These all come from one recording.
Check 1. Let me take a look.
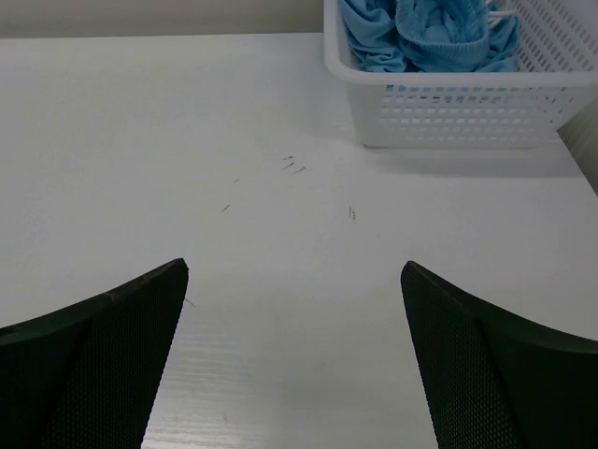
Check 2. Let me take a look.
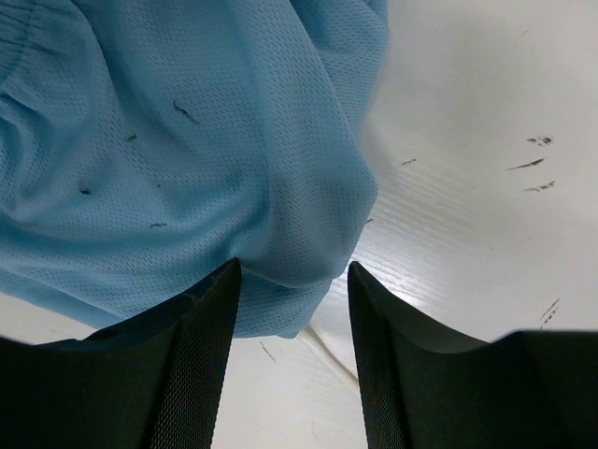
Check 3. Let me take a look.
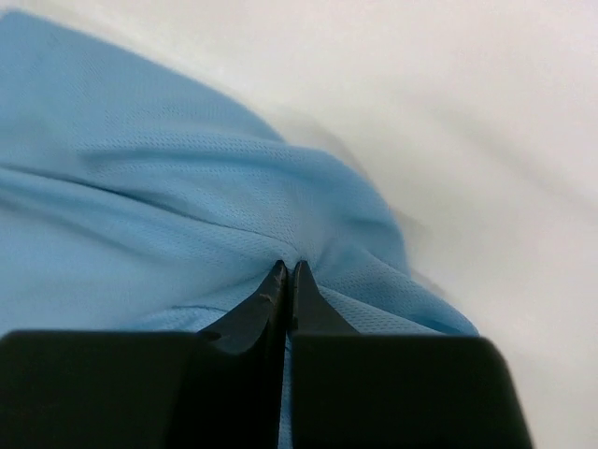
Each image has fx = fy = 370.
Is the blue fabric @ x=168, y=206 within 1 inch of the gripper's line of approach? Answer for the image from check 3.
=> No.
